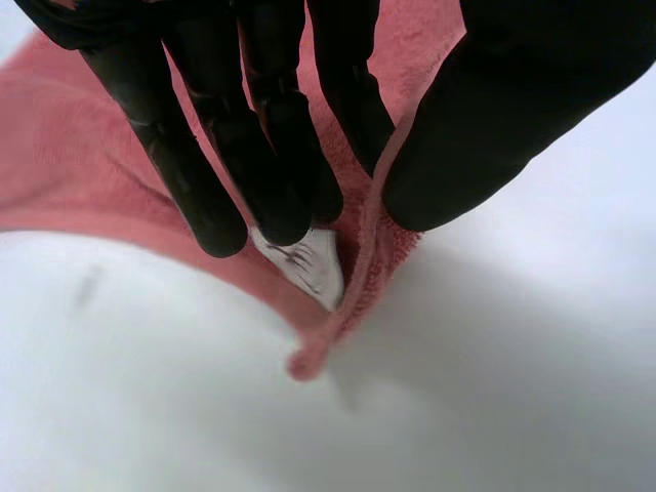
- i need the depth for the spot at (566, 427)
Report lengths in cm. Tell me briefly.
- Around 17.9 centimetres.
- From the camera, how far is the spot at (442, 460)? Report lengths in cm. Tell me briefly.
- About 18.3 centimetres.
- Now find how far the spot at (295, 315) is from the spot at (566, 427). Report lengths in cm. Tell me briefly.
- Somewhere around 13.8 centimetres.
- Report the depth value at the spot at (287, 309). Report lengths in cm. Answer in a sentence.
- That's 21.9 centimetres.
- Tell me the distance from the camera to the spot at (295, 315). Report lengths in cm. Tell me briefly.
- Maybe 21.7 centimetres.
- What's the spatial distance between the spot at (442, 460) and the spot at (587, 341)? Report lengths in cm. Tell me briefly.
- Just about 8.9 centimetres.
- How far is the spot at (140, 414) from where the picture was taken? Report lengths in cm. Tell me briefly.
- Roughly 21.6 centimetres from the viewpoint.
